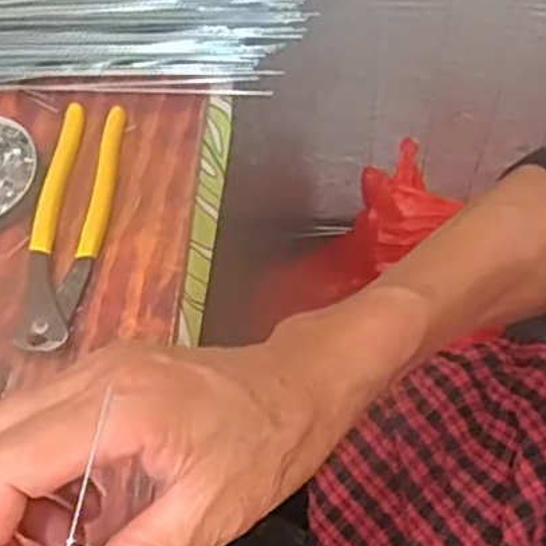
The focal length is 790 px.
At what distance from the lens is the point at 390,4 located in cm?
87.7

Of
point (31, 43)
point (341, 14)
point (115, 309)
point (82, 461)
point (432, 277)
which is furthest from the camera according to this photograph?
point (341, 14)

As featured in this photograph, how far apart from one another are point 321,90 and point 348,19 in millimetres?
143

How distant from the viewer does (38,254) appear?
47.8 cm

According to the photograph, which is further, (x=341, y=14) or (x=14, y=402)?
(x=341, y=14)

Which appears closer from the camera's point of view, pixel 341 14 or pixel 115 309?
pixel 115 309

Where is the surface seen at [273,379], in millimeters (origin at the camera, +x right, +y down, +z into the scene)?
(0, 37, 275)

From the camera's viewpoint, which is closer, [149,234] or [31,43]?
[149,234]

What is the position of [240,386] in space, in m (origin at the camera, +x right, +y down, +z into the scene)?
(-0.011, 0.038, 0.265)

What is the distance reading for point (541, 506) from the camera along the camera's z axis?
17.72 inches

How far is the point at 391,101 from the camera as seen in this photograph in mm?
1042

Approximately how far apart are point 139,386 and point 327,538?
34.3cm

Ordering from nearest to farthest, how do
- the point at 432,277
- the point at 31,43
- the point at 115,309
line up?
the point at 432,277 < the point at 115,309 < the point at 31,43

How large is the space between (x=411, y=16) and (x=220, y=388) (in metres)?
0.73

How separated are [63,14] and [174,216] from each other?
0.17m

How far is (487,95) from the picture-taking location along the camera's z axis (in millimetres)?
1011

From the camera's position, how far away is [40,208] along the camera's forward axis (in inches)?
19.38

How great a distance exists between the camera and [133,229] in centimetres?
49.0

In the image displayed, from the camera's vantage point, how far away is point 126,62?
54.1cm

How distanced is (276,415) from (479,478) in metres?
0.30

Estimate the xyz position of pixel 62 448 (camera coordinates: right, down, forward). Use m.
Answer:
(-0.062, 0.052, 0.237)

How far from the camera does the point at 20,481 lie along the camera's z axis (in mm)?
233

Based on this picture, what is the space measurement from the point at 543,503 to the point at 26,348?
1.008ft
